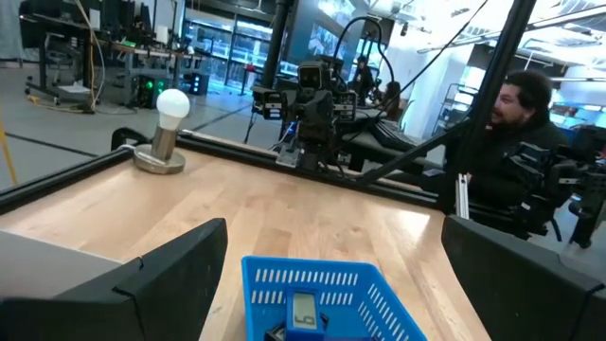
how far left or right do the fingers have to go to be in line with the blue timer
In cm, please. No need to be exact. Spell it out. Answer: One centimetre to the left
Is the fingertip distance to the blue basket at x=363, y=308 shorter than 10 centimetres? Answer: No
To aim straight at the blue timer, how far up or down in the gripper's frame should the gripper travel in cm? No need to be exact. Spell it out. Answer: Seventeen centimetres down
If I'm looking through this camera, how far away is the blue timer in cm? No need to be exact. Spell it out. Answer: Twenty-eight centimetres
